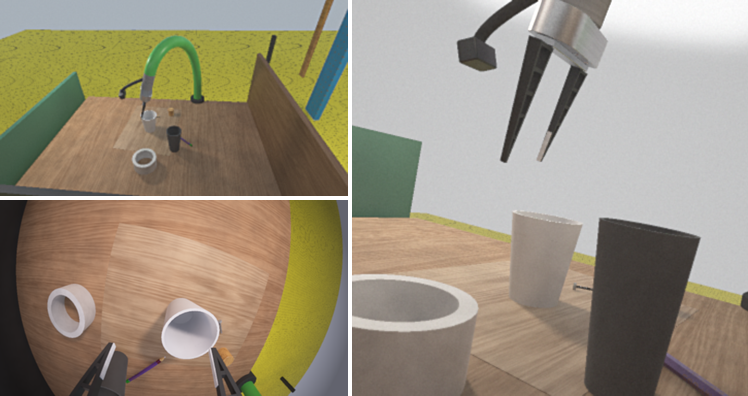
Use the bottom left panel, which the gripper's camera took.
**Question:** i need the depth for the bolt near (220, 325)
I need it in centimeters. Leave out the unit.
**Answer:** 26.9

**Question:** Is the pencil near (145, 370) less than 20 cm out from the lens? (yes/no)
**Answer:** No

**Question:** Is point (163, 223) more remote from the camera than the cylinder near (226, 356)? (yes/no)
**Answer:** No

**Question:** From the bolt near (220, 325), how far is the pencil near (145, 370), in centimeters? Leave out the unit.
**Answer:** 20.4

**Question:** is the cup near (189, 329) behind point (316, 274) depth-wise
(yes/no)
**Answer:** No

